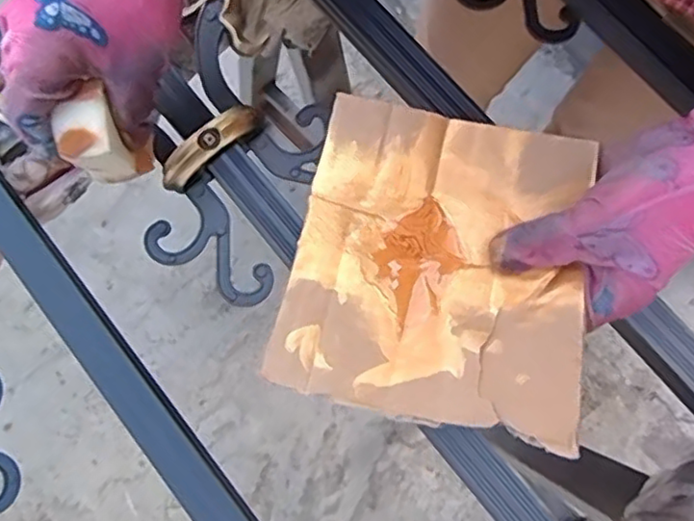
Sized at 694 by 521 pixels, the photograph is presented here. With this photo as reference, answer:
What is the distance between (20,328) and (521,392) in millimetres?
1042

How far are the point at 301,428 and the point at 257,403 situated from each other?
0.085 metres

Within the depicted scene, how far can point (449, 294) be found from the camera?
32.1cm

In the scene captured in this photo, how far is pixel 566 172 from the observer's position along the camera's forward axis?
12.88 inches

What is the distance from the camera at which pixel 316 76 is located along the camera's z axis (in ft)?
2.177

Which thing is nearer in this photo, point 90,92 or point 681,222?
point 681,222

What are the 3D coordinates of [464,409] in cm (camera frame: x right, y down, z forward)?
(5.2, 6.6, 29.5)

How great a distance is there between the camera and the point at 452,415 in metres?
0.295

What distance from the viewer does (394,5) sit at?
3.990ft

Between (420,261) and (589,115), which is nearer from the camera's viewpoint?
(420,261)

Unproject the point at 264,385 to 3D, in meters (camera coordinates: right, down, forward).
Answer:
(-0.141, 0.212, 1.102)

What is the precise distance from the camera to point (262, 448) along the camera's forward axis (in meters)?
1.100

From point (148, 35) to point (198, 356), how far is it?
0.865m

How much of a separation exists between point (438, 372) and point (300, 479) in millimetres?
857

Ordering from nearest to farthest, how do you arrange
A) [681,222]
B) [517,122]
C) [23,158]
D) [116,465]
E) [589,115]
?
[681,222]
[23,158]
[589,115]
[116,465]
[517,122]

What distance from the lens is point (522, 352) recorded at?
304 millimetres

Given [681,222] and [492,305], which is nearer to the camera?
[681,222]

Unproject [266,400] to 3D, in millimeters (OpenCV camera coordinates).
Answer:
(-138, 236, 1104)

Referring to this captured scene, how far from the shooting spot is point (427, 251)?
328 millimetres

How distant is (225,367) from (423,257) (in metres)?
0.847

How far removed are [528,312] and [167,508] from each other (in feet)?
3.076

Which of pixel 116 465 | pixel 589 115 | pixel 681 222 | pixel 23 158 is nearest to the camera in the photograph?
pixel 681 222

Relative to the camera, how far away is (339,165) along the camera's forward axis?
0.334 m
